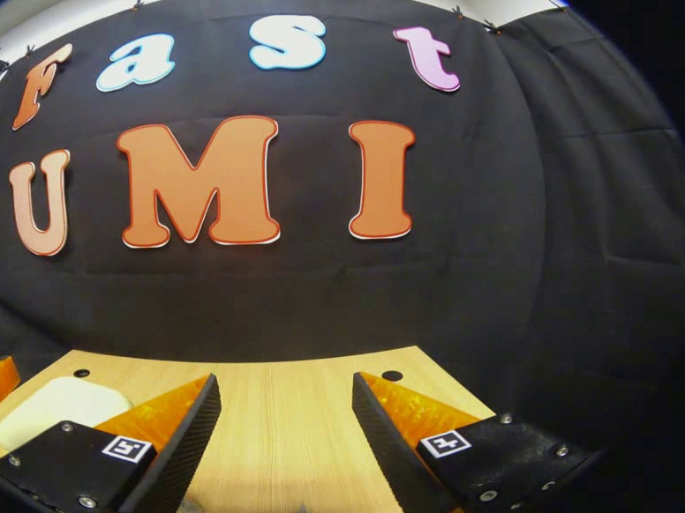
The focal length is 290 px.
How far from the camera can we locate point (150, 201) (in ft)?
1.507

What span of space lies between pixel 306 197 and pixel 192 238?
0.833 feet

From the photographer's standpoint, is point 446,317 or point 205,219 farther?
point 446,317

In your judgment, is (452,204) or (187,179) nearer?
(187,179)

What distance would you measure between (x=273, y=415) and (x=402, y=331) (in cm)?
42.3

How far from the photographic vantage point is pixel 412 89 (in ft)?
1.828

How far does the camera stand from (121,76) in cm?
35.3

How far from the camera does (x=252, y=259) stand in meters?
0.567

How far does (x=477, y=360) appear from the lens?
75.0 centimetres

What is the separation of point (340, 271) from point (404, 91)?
510 millimetres

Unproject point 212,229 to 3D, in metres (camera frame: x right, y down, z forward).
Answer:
(-0.258, -0.062, 0.518)

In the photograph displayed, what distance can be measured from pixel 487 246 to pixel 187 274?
77.4cm

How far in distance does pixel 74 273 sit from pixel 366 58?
3.023 ft

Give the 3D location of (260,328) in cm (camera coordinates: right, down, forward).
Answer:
(-18.7, 19.5, 62.8)

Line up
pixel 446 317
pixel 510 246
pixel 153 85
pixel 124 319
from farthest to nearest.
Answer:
pixel 446 317
pixel 510 246
pixel 124 319
pixel 153 85

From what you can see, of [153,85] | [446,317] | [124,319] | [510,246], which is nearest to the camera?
[153,85]

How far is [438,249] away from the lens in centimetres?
69.3

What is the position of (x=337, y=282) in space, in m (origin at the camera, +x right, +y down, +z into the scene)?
(-0.010, 0.067, 0.641)

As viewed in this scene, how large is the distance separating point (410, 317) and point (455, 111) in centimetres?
62.8

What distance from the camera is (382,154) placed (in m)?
0.577

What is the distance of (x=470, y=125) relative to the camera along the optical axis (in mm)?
628

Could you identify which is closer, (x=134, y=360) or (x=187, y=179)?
(x=187, y=179)

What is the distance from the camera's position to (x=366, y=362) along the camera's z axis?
702mm
